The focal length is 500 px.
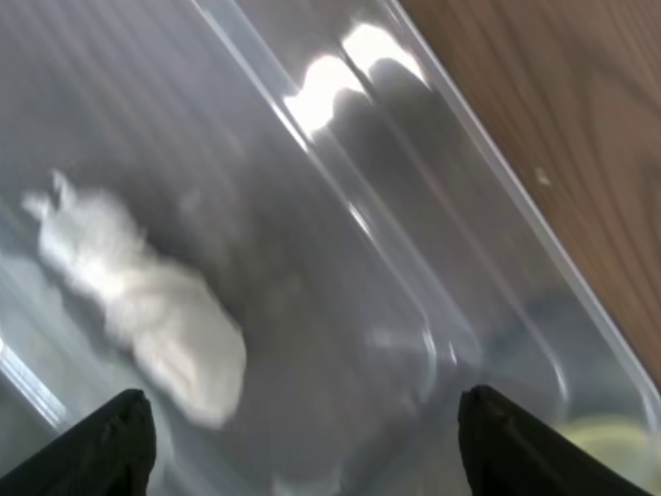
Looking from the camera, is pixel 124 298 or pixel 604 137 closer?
pixel 124 298

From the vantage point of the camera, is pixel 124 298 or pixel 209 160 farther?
pixel 209 160

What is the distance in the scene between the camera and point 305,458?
0.231 m

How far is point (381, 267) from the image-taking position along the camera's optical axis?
248 millimetres

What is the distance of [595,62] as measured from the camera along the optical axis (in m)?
0.305

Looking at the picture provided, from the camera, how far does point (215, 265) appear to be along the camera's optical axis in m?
0.218

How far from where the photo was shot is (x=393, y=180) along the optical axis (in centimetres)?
25.1

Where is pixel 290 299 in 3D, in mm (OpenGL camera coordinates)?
(-19, -24, -231)

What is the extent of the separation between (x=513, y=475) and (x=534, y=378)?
0.744 feet

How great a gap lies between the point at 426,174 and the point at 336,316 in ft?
0.284

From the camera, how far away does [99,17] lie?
20.3 cm

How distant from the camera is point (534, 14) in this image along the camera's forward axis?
0.951 ft

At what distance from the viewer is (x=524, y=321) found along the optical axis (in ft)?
0.922

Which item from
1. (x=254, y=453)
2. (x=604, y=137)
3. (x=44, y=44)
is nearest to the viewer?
(x=44, y=44)

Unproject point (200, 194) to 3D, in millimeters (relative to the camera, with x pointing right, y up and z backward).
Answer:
(-57, 23, -217)

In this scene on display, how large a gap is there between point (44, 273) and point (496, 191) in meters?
0.224

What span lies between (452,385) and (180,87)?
195 millimetres

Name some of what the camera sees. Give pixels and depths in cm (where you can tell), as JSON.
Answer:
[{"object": "clear tub", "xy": [454, 236]}, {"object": "crumpled white tissue", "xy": [152, 306], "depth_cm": 17.4}]
